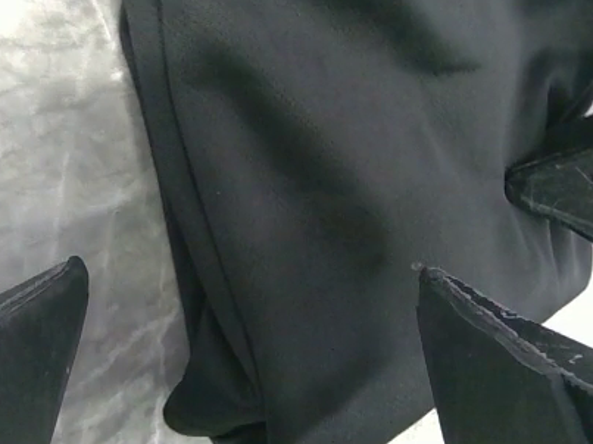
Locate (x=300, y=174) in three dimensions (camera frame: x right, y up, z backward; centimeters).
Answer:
(0.1, 1.4, -17.0)

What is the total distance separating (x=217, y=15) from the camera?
5.81 inches

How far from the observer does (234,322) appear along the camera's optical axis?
162 millimetres

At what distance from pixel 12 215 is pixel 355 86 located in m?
0.10

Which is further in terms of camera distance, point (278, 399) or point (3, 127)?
point (278, 399)

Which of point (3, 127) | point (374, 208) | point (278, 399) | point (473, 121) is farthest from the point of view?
point (473, 121)

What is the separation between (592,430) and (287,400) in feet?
0.35

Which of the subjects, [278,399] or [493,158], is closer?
[278,399]

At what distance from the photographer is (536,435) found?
0.09 meters

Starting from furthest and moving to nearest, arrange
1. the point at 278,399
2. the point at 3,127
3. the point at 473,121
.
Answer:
the point at 473,121 → the point at 278,399 → the point at 3,127

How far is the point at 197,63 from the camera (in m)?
0.15

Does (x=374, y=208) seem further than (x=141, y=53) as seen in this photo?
Yes

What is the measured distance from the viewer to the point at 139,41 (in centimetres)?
14.8

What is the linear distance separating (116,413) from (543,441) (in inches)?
5.04

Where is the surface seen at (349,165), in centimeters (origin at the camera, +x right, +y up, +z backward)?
(1.6, 1.7, -17.7)

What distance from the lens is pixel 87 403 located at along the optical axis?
6.48 inches

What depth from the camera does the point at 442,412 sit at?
0.13m

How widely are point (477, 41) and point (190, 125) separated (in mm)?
112

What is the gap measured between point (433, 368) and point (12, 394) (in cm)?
9.2

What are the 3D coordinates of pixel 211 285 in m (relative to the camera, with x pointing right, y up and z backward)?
(-0.024, -0.018, -0.161)

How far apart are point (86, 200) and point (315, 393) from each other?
8.6 centimetres

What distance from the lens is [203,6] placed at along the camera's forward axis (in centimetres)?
14.6

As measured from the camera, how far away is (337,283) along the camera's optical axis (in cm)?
18.0
